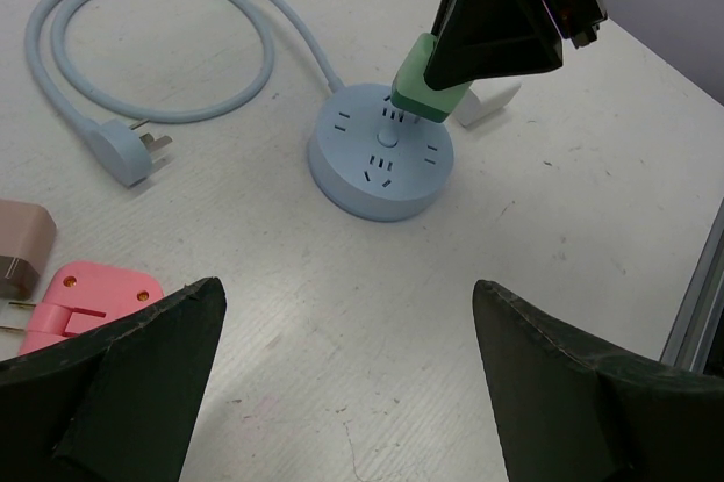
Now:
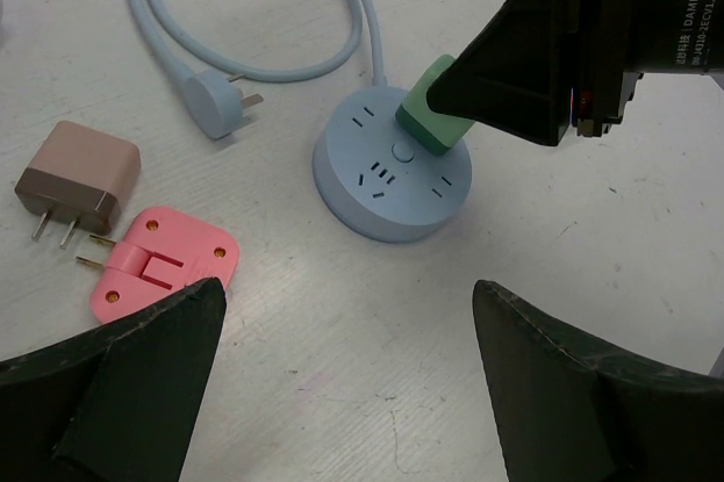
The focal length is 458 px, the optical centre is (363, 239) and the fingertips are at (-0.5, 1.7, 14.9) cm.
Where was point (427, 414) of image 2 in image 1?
[381, 418]
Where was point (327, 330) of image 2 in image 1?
[267, 353]
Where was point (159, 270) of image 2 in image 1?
[82, 324]
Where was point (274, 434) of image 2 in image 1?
[225, 467]
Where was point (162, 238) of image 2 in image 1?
[81, 293]
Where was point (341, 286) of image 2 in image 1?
[276, 307]
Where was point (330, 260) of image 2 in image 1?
[263, 283]
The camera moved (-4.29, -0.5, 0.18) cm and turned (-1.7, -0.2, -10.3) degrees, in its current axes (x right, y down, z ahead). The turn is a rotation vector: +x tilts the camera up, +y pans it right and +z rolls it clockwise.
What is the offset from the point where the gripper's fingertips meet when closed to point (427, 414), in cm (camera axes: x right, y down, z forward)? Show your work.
Same point in image 1: (381, 418)
Lens distortion: small
Without the rotation = (381, 418) rotated by (1.7, 0.2, 10.3) degrees = (352, 403)
Disparity in x = 352 - 427 = -75 px
Pixels from centre = 352 - 363 = -11 px
Depth = (focal length × move right - pixels from centre × move ahead) / disparity = (458 × (-4.29) - (-11) × 0.18) / (-75) = (-1964.82 - (-1.98)) / (-75) = -1962.84 / (-75) = 26.2 cm
Right of the camera = (x - centre x) × depth / focal length = (427 - 363) × 26.2 / 458 = 3.7 cm
Down from the camera = (y - centre y) × depth / focal length = (414 - 239) × 26.2 / 458 = 10.0 cm
Offset = (right, down, depth) - fingertips = (3.7, 10.0, 26.2) - (-0.5, 1.7, 14.9) = (4.2, 8.3, 11.3) cm
Is that point where the fingertips would close? no
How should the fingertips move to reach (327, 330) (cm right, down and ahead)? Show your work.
Same point in image 1: (267, 353)
Lens distortion: small
Without the rotation = (267, 353) rotated by (1.7, 0.2, 10.3) degrees = (252, 320)
Disparity in x = 252 - 327 = -75 px
Pixels from centre = 252 - 363 = -111 px
Depth = (focal length × move right - pixels from centre × move ahead) / disparity = (458 × (-4.29) - (-111) × 0.18) / (-75) = (-1964.82 - (-19.98)) / (-75) = -1944.84 / (-75) = 25.9 cm
Right of the camera = (x - centre x) × depth / focal length = (327 - 363) × 25.9 / 458 = -2.0 cm
Down from the camera = (y - centre y) × depth / focal length = (330 - 239) × 25.9 / 458 = 5.1 cm
Offset = (right, down, depth) - fingertips = (-2.0, 5.1, 25.9) - (-0.5, 1.7, 14.9) = (-1.5, 3.4, 11.0) cm
Is that point where the fingertips would close? no
